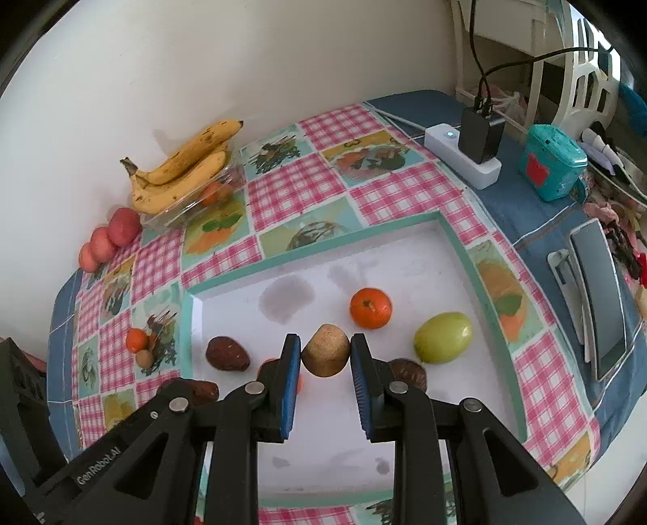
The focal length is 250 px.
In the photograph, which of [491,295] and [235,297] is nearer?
[491,295]

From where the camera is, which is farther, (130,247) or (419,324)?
(130,247)

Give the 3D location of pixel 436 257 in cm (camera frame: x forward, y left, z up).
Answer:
(23.3, -11.6, 2.0)

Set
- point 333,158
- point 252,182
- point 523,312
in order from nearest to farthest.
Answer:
point 523,312 < point 333,158 < point 252,182

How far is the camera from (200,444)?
2.42 inches

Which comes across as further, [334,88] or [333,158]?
[334,88]

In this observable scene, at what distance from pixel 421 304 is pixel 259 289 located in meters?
0.169

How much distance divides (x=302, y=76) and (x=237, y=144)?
0.609ft

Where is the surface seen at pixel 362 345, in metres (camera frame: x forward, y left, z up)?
(0.105, -0.018, -0.029)

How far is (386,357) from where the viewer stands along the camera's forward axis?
0.205m

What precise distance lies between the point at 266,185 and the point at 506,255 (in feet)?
1.079

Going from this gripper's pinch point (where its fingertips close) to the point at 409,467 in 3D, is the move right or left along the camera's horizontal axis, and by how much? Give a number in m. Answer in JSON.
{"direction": "right", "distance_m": 0.020}

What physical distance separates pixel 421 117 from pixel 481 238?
0.879ft

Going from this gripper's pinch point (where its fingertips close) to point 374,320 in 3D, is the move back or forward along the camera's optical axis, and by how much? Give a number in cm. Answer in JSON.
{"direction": "forward", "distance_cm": 6.9}

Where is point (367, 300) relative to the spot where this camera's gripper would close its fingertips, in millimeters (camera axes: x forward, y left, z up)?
(72, -36, 18)

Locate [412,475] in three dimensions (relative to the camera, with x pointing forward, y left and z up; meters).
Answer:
(0.041, -0.021, -0.046)

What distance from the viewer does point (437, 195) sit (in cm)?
25.9

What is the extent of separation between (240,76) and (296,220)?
0.307m

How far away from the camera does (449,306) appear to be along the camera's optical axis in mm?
209

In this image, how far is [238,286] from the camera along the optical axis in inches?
10.70

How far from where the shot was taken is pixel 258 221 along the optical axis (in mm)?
305

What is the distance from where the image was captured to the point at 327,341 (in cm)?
11.7

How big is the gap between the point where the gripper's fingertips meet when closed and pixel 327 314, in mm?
107

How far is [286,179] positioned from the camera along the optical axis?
0.337m

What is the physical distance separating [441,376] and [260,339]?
17.7 cm

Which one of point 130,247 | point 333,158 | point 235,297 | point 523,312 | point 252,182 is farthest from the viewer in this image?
point 130,247

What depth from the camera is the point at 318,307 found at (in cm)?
24.1
